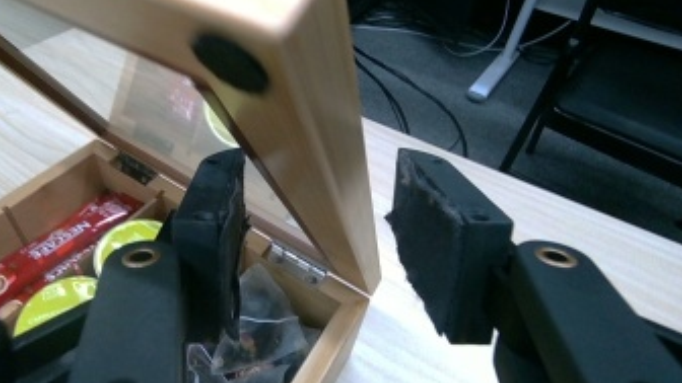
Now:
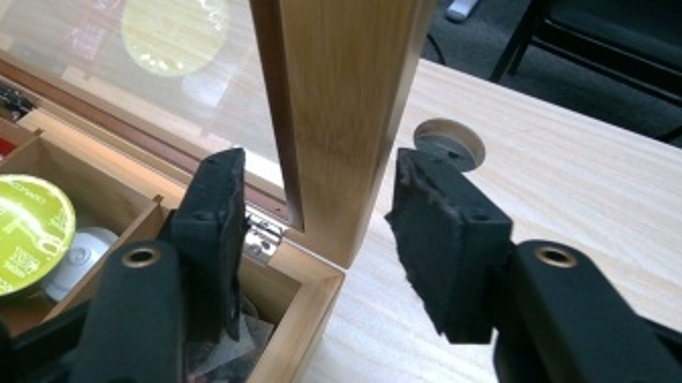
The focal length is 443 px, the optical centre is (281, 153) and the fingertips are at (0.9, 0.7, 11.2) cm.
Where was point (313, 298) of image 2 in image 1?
[347, 314]
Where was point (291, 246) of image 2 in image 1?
[333, 278]
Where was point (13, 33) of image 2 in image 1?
[134, 119]
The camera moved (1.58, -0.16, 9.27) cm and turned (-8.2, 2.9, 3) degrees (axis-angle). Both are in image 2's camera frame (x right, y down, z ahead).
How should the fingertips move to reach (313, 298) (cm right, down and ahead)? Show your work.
Same point in image 1: (347, 314)
Lens distortion: small
Corrected for the turn = (347, 314) rotated by (8.2, -2.9, -3) degrees = (328, 242)
Shift in y = 242 - 298 = -56 px
Pixels from centre = 242 - 153 = 89 px
Depth = (focal length * move down - pixels from centre * move ahead) / shift = (443 * (-0.16) - 89 * 9.27) / (-56) = (-70.88 - 825.03) / (-56) = -895.91 / (-56) = 16.0 cm
Right of the camera = (x - centre x) * depth / focal length = (313 - 281) * 16.0 / 443 = 1.2 cm
Down from the camera = (y - centre y) * depth / focal length = (298 - 153) * 16.0 / 443 = 5.2 cm
Offset = (right, down, depth) - fingertips = (1.2, 5.2, 16.0) - (0.9, 0.7, 11.2) = (0.3, 4.5, 4.8) cm
Between the fingers? no
